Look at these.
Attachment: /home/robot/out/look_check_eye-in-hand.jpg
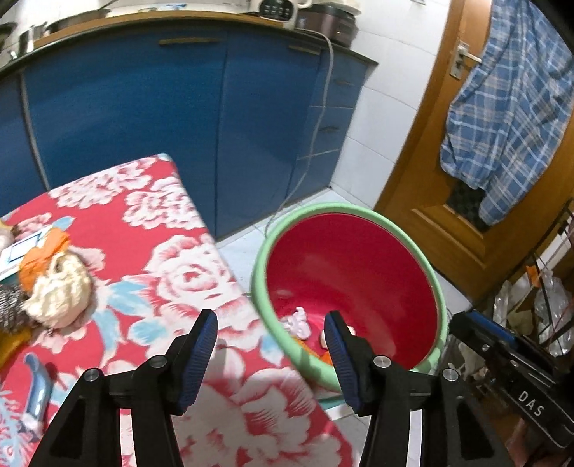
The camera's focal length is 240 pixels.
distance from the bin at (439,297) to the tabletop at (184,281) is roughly 29.9 centimeters
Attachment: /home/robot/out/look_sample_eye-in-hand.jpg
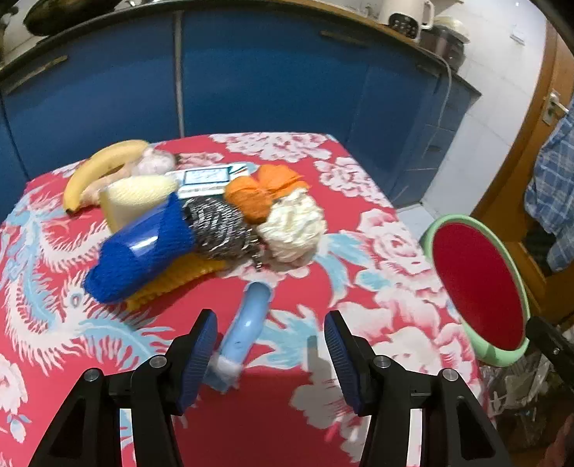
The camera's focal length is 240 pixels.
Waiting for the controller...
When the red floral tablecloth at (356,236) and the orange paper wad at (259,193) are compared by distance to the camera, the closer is the orange paper wad.
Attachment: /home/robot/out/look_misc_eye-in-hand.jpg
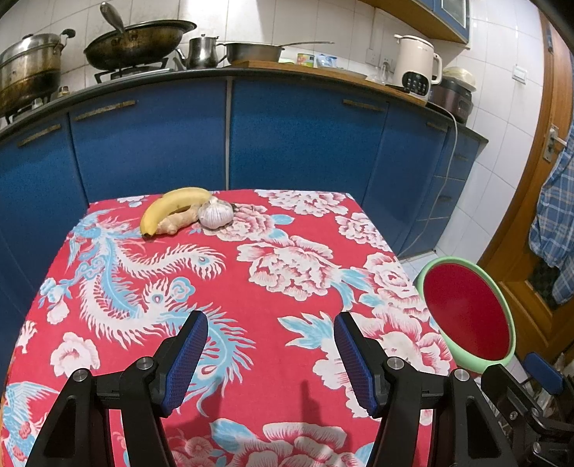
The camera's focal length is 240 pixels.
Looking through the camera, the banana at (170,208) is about 36.0 centimeters away.
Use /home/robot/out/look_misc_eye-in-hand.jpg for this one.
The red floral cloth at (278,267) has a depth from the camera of 31.0 centimeters.
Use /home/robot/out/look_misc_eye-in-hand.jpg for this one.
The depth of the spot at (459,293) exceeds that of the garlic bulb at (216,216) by 7.2 centimeters.
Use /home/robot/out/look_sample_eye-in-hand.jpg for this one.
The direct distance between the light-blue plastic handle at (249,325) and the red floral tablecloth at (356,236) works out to 14.0 centimeters.
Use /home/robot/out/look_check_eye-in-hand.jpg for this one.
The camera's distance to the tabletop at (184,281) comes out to 19.0 centimeters.
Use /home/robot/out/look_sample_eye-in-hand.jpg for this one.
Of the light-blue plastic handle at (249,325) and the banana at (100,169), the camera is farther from the banana.
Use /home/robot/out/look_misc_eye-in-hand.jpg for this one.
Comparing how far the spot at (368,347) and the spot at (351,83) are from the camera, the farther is the spot at (351,83).
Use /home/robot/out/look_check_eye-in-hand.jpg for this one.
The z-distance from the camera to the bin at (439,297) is 25.9 centimeters.
